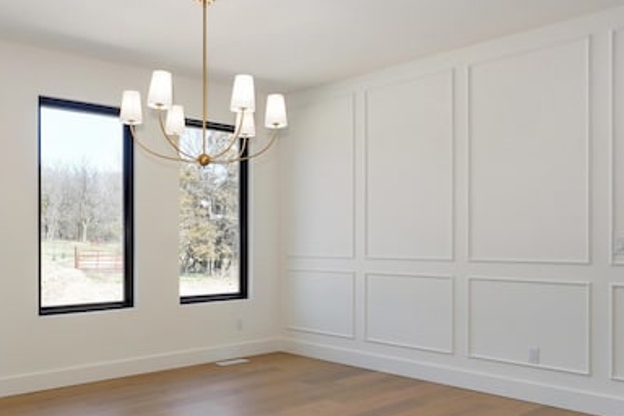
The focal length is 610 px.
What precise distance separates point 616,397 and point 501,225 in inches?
55.3

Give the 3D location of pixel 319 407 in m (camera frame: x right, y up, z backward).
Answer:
(0.05, -1.40, -4.24)

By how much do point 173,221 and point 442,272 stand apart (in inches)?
95.4

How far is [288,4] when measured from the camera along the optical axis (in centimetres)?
398

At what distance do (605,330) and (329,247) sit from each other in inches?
101

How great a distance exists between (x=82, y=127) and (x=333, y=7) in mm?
2386

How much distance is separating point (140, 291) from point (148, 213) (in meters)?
0.70

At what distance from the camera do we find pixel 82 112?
5.05 m

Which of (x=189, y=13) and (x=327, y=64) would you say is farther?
(x=327, y=64)

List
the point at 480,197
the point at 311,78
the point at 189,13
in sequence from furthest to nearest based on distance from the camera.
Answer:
1. the point at 311,78
2. the point at 480,197
3. the point at 189,13

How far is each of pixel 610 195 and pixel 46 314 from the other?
13.8 feet

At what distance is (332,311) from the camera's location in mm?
5941

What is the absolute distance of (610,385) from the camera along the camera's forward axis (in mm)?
4145

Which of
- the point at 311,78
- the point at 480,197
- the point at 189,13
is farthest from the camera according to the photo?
the point at 311,78

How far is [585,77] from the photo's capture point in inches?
171

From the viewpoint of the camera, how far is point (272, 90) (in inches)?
246

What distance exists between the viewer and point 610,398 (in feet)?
13.5

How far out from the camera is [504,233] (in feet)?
15.5

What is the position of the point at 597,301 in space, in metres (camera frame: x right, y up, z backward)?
(1.91, -0.64, -4.24)

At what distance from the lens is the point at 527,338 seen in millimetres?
4574

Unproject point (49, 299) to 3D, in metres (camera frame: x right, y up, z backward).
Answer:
(-2.13, -0.74, -4.77)

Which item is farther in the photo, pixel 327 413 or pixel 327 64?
pixel 327 64
